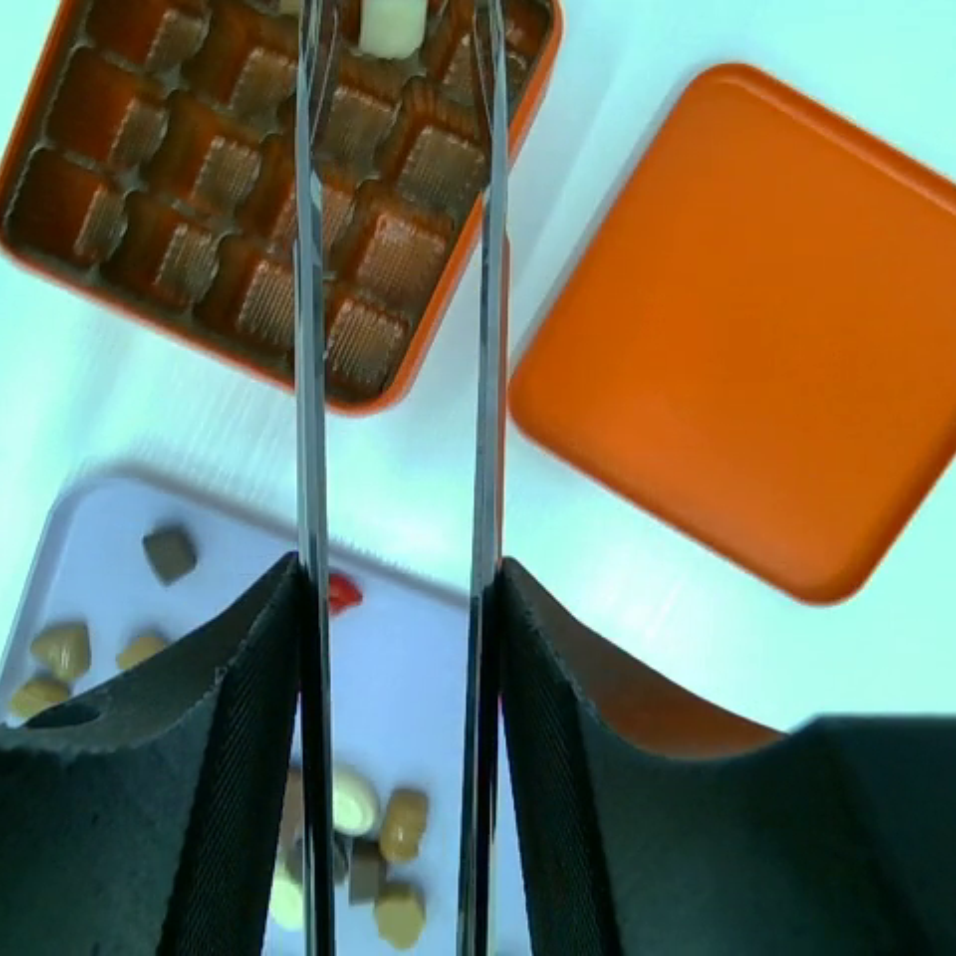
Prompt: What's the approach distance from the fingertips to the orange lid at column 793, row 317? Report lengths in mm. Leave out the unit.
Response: 197

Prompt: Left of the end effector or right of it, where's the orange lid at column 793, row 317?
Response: right

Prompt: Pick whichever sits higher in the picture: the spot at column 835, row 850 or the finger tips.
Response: the finger tips

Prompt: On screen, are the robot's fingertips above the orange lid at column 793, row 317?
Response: no

